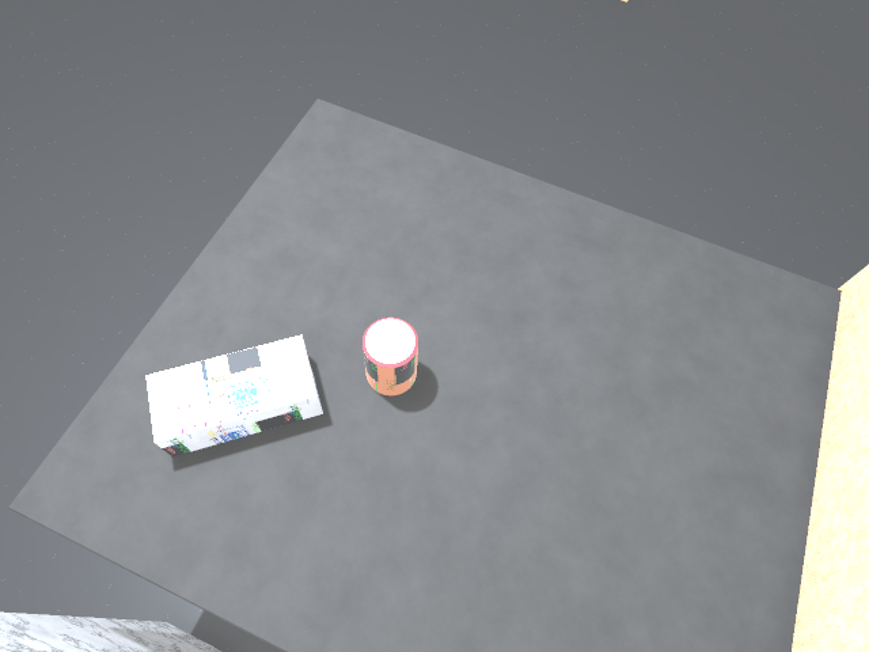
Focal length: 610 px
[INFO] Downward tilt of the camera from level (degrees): 63
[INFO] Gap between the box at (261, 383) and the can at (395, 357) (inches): 2.9
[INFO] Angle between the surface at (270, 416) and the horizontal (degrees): 89
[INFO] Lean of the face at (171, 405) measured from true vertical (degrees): 90
